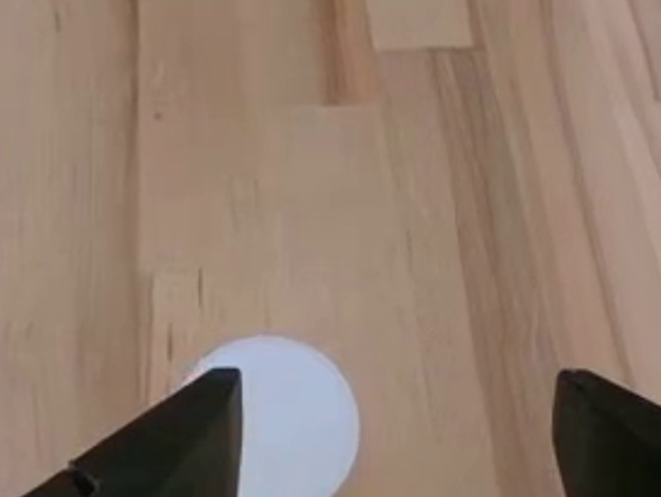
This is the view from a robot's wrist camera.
The camera is separated from the point at (265, 127) by 12 inches.
From the viewpoint of this photo, the point at (238, 243) is 11 inches away.
Along the camera's viewing axis, the point at (422, 275) is 11 inches out.
The point at (410, 103) and the point at (393, 163) sit about 1 inch from each other.
The range from the camera to the point at (405, 144) is 12 inches.
The picture puts the point at (410, 103) at a depth of 12 inches.
The actual distance between the point at (161, 20) and the point at (238, 243) is close to 4 inches.
